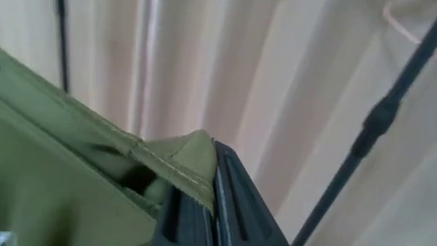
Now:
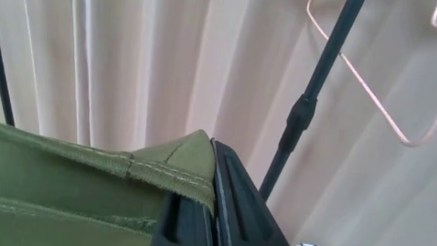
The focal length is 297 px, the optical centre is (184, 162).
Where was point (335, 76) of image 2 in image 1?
hidden
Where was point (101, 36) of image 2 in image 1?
[164, 36]
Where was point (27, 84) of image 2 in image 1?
[86, 82]
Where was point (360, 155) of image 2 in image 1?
[430, 168]
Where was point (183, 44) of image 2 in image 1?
[247, 46]
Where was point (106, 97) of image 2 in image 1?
[162, 97]
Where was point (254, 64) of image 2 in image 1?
[320, 68]
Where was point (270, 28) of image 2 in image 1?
[341, 32]
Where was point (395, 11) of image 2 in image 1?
out of view
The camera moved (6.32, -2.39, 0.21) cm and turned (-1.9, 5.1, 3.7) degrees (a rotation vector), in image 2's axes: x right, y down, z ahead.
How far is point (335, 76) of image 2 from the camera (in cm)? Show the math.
Same point in image 1: hidden, so can't triangulate
Estimated depth ≈ 55.9 cm
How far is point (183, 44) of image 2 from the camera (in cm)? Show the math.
Same point in image 1: (247, 46)
Lens distortion: small
With the camera's turn undone = (247, 46) rotated by (1.9, -5.1, -3.7) degrees = (213, 33)
Disparity in x = 213 − 183 = 30 px
Pixels from centre = 213 − 184 = 29 px
Depth = (focal length × move right − pixels from centre × move ahead) ÷ disparity = (297 × 6.32 − 29 × 0.21) ÷ 30 = (1877.04 − 6.09) ÷ 30 = 1870.95 ÷ 30 = 62.4 cm
